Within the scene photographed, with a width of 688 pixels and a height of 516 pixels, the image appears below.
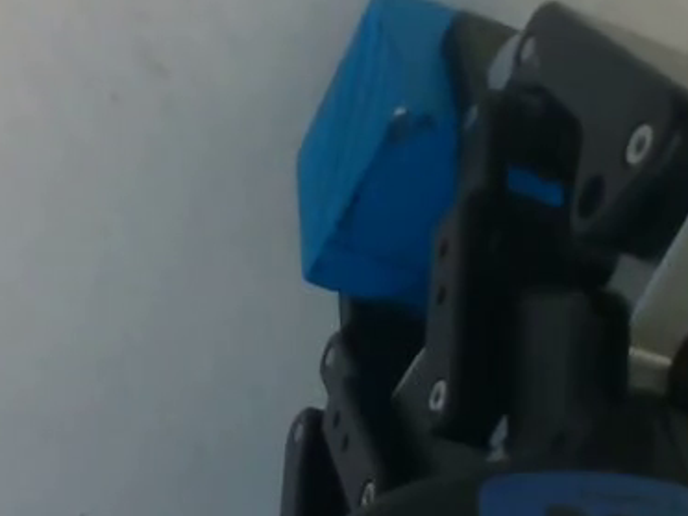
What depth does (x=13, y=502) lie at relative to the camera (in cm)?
46.5

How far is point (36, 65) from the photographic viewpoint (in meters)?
0.323

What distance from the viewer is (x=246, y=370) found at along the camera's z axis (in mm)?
408

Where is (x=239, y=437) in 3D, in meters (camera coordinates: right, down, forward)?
(-0.041, 0.070, 0.433)

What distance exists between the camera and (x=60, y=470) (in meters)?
0.450

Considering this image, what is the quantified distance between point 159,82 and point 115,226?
0.191ft

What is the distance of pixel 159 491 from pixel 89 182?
161mm

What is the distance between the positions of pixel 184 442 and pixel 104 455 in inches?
1.34

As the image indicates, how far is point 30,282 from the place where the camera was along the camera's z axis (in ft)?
1.246

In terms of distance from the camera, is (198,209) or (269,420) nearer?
(198,209)

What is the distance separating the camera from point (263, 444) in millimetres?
436

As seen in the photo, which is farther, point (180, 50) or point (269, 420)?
point (269, 420)

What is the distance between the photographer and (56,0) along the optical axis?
309 mm

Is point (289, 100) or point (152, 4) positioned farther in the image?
point (289, 100)

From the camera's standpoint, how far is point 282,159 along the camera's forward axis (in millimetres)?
344

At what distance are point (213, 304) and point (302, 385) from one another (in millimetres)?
51

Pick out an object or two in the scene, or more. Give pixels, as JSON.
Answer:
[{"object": "blue cube", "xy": [380, 176]}]

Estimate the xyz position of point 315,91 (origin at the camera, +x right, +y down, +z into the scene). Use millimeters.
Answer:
(-8, -48, 328)
